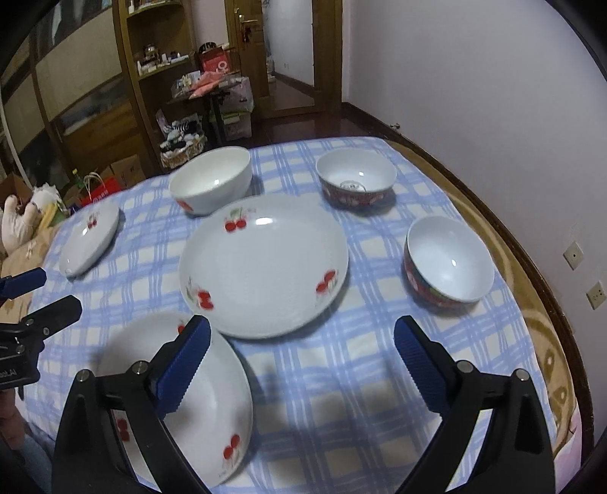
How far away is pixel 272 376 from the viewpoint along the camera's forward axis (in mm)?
191

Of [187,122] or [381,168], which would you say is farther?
[187,122]

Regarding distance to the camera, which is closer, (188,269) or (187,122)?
(188,269)

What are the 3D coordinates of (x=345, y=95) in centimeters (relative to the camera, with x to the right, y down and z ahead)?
(39.6, -144.3, 178.6)

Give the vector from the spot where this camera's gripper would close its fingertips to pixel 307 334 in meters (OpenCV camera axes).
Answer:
(0.003, 0.043, 0.089)

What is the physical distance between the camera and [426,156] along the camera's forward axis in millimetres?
1168

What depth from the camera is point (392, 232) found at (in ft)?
0.953

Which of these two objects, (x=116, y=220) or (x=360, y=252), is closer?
(x=360, y=252)

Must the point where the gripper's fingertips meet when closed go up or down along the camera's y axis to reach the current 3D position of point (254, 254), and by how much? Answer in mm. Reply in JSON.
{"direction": "up", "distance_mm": 34}

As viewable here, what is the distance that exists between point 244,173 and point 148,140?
1.261 meters

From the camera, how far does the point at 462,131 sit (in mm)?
842

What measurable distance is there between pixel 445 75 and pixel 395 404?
4.451ft

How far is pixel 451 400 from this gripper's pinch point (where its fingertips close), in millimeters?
90

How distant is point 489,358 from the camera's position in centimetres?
17.2

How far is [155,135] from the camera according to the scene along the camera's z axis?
1.066m

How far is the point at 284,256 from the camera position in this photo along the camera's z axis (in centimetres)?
27.4

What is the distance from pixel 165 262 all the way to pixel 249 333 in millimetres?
164

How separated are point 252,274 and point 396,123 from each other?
1.567 meters

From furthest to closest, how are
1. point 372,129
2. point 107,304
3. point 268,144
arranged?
point 372,129, point 268,144, point 107,304

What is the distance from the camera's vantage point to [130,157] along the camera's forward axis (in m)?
0.982

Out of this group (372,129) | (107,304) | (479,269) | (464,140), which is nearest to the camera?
(479,269)

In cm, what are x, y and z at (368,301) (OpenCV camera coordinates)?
(6.8, 5.1, 23.1)

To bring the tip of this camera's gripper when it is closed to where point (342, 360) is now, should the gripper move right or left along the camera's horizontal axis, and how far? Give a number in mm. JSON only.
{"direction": "right", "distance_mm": 36}

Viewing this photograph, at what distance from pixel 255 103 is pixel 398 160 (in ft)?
5.632

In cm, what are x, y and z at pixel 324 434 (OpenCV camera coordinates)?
(1.8, 15.4, 15.3)

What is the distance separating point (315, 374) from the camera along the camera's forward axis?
0.622 ft

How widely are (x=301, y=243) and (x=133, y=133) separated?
1.423 meters
